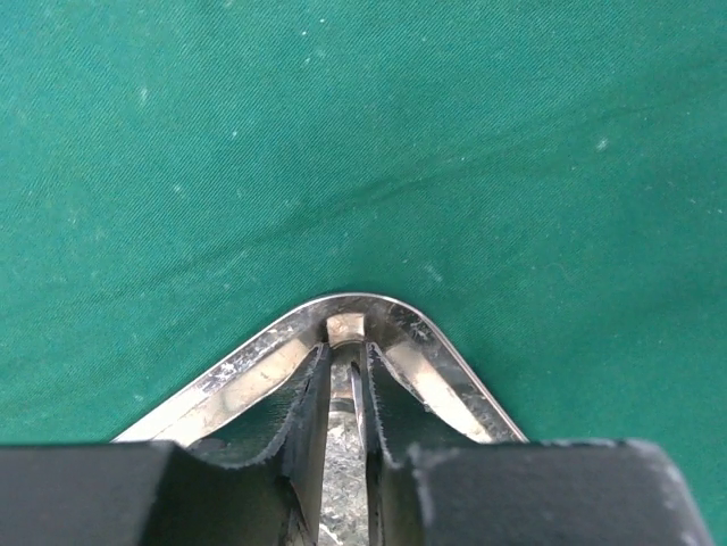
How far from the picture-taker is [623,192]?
0.415 feet

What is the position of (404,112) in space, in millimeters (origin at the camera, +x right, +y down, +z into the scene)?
(9, -44, 119)

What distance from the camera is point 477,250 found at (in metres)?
0.13

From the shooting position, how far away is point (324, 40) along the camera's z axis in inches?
4.45

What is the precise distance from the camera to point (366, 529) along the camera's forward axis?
0.567ft

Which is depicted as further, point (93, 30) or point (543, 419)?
point (543, 419)

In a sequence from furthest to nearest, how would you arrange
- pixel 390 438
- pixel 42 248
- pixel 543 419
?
pixel 543 419 > pixel 42 248 > pixel 390 438

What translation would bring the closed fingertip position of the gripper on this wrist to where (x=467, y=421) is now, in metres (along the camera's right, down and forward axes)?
(0.041, 0.025, 0.003)

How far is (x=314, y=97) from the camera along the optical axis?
0.387ft

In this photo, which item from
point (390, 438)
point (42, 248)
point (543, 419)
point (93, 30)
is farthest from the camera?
point (543, 419)

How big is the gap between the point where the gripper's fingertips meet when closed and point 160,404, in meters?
0.07

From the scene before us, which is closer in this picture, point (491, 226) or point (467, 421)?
point (491, 226)

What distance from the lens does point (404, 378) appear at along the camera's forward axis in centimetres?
14.5

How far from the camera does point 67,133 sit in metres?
0.12

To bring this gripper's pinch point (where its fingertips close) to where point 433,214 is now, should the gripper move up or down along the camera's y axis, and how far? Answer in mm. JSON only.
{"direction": "up", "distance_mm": 42}

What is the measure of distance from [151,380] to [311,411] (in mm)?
85

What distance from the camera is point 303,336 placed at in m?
0.14

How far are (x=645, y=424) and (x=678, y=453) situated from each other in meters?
0.02

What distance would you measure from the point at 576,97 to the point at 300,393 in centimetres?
10.4

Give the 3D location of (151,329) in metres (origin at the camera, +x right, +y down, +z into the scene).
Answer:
(-0.071, 0.017, 0.142)

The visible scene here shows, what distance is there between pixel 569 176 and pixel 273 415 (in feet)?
0.33

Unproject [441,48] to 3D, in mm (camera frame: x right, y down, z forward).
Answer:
(18, -59, 114)

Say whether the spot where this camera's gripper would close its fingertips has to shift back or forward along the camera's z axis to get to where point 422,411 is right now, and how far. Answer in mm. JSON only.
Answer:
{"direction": "back", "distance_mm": 58}

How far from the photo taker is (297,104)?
11.8 cm

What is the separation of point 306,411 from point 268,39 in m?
0.09

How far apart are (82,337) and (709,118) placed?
0.20m

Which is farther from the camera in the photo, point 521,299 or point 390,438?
point 521,299
